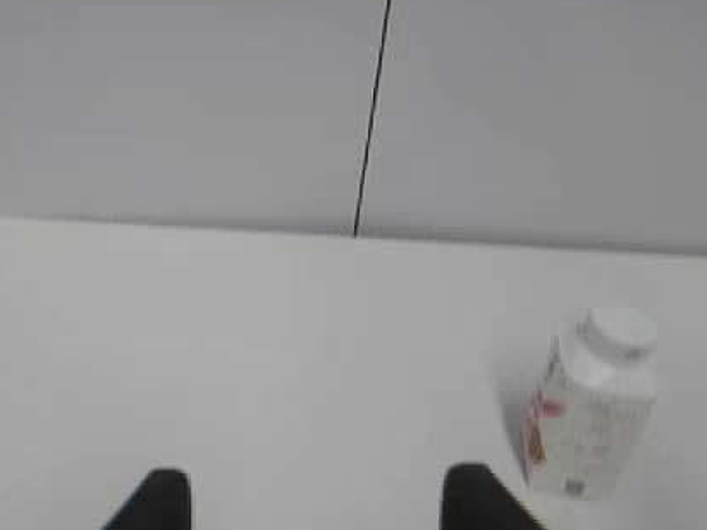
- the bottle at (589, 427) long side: 11 cm
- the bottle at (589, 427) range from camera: 46 cm
